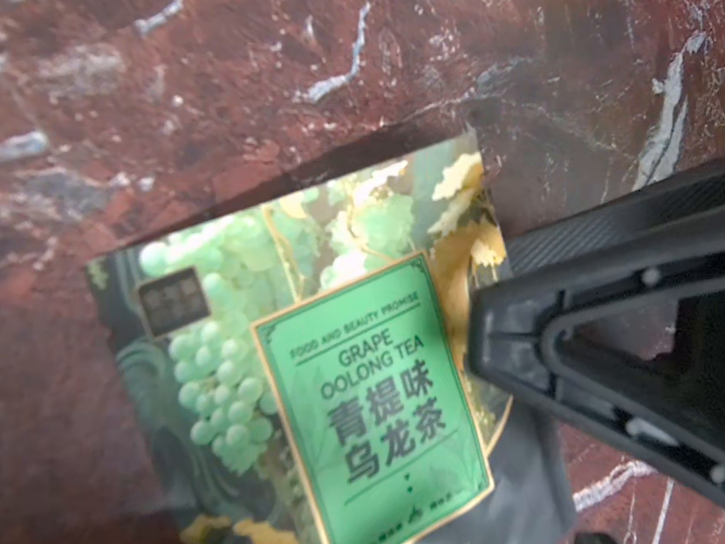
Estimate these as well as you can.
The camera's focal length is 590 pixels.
[request] Guess how far the spot at pixel (612, 403) is from the lens. (Unit: meters)
[reply] It's about 0.107 meters away.
[request] Guess how far the spot at pixel (212, 460) is from the lens. (Unit: meters)
[reply] It's about 0.102 meters away.
[request] Guess how far the spot at pixel (418, 305) is from the lens. (Unit: meters)
[reply] It's about 0.120 meters away.
[request] Guess how far the spot at pixel (403, 11) is from the lens. (Unit: meters)
[reply] It's about 0.138 meters away.
[request] Guess how far the spot at pixel (4, 129) is from the lens. (Unit: meters)
[reply] It's about 0.091 meters away.
[request] Guess how far the spot at pixel (117, 474) is from the lens. (Unit: meters)
[reply] It's about 0.096 meters away.
[request] distance camera the spot at pixel (422, 342)
(Unit: meters)
[reply] The depth is 0.120 meters.
[request] Roughly how far is the spot at pixel (117, 474) from the spot at pixel (403, 11) in the actual scene in meters?
[reply] roughly 0.109 meters
